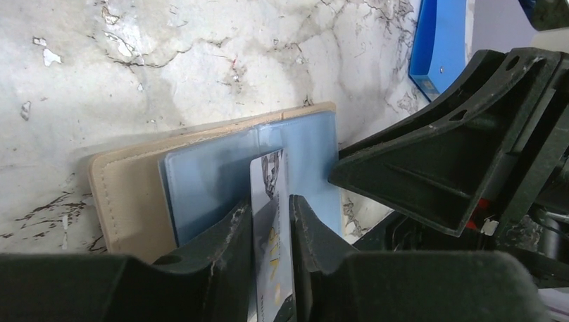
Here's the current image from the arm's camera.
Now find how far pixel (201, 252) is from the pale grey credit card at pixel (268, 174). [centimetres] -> 7 cm or so.
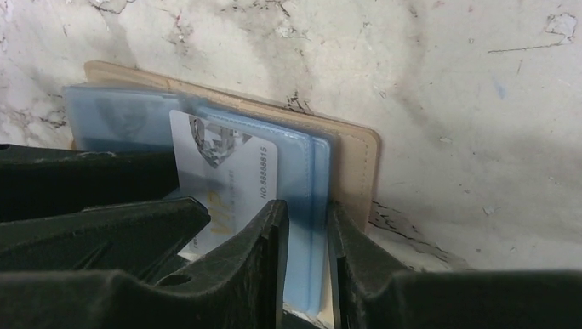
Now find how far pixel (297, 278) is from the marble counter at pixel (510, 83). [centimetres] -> 12 cm or so.
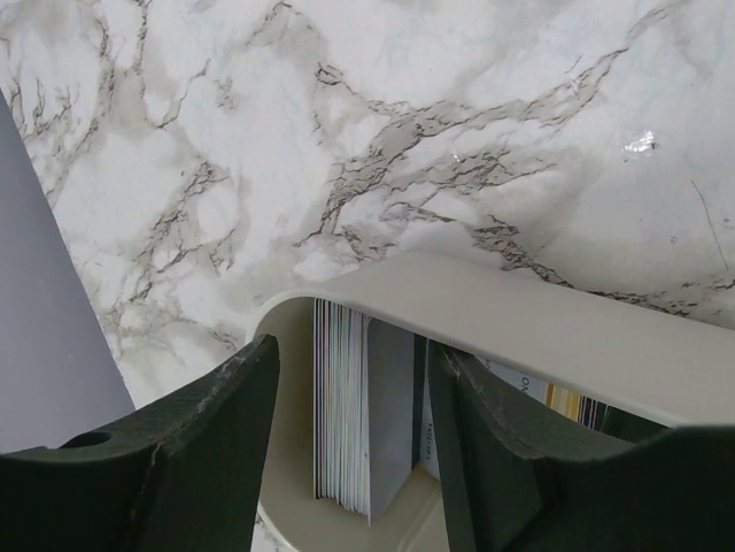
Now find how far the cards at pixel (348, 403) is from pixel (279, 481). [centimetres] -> 4 cm or so.
